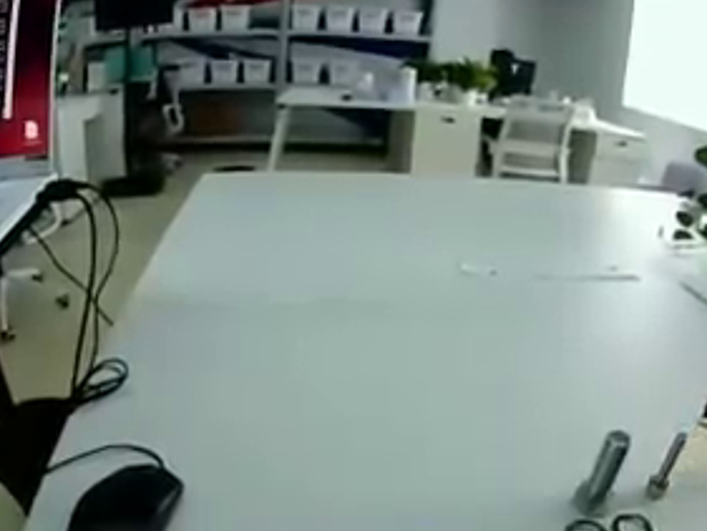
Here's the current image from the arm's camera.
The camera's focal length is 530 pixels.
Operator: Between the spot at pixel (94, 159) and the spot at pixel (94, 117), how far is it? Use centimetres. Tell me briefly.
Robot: Going straight from the spot at pixel (94, 117) to the spot at pixel (94, 159) covers 33.9 centimetres.
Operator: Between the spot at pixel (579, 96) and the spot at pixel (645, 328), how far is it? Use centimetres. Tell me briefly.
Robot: Going straight from the spot at pixel (645, 328) to the spot at pixel (579, 96) covers 457.8 centimetres.
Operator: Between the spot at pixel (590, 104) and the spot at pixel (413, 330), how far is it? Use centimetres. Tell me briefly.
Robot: Going straight from the spot at pixel (413, 330) to the spot at pixel (590, 104) covers 333.8 centimetres.
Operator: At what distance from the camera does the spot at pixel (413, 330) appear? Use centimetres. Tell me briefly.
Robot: The spot at pixel (413, 330) sits 58.5 centimetres from the camera.
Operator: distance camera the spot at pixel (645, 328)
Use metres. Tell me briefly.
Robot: The z-distance from the camera to the spot at pixel (645, 328) is 0.612 metres.
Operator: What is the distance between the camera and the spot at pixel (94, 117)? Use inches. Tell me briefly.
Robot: The distance from the camera to the spot at pixel (94, 117) is 134.5 inches.
